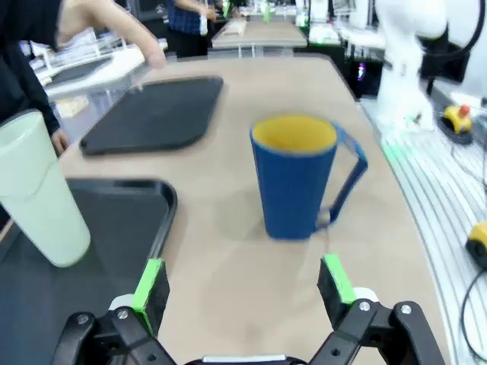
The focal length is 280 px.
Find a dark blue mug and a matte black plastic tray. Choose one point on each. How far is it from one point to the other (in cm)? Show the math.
Dark blue mug: at (294, 211), depth ≈ 25.2 cm
Matte black plastic tray: at (127, 213), depth ≈ 33.4 cm
Offset in the image plane ≈ 19.7 cm
Depth offset = 33.4 - 25.2 = 8.2 cm
Distance = √(offset in the image plane² + depth offset²) = √(19.7² + 8.2²) = 21.3 cm
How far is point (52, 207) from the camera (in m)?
0.23
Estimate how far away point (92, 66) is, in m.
1.06
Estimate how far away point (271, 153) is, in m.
0.21
